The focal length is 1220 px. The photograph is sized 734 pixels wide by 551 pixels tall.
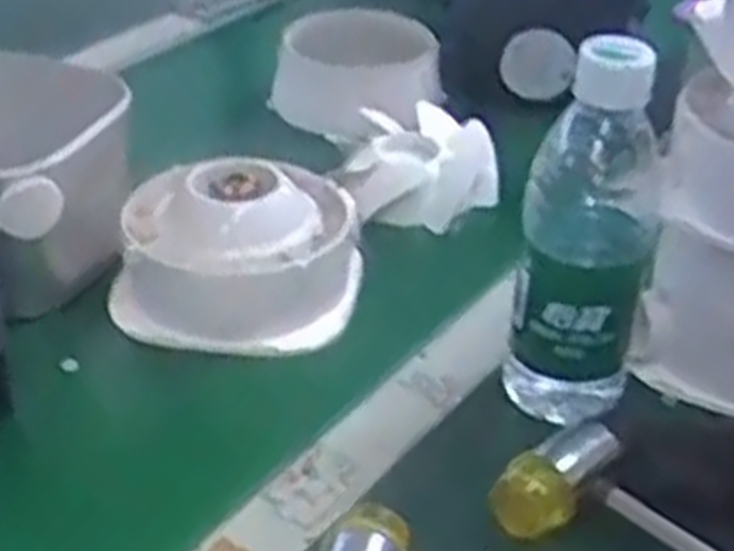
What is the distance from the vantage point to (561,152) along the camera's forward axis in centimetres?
56.4

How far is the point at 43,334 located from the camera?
698 millimetres

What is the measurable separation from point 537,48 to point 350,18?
0.460 feet

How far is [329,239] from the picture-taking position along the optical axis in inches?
27.21

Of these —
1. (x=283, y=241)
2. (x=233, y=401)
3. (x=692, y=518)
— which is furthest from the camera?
(x=233, y=401)

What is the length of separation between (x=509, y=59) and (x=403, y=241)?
228mm

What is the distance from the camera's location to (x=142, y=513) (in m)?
0.74

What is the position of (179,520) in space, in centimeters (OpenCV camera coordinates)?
(-11.8, 15.3, 75.2)

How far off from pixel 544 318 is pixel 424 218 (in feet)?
0.78

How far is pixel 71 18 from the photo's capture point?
4.148 ft

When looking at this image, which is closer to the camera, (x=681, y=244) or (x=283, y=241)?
(x=681, y=244)

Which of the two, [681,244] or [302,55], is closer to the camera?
[681,244]

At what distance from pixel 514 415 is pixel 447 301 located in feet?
0.69

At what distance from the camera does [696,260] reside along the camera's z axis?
610 millimetres

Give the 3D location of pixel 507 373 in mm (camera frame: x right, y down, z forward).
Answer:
(72, 50, 624)

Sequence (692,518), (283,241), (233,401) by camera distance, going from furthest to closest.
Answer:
(233,401) > (283,241) > (692,518)

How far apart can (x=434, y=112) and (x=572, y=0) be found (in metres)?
0.20

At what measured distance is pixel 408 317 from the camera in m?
0.81

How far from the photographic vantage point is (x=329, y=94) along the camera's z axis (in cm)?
88.7

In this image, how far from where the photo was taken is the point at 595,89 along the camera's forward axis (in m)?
0.54

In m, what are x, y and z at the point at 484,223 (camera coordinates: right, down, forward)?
(0.078, -0.034, 0.822)

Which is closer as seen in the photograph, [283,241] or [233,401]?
[283,241]

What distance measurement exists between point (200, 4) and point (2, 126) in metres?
0.39
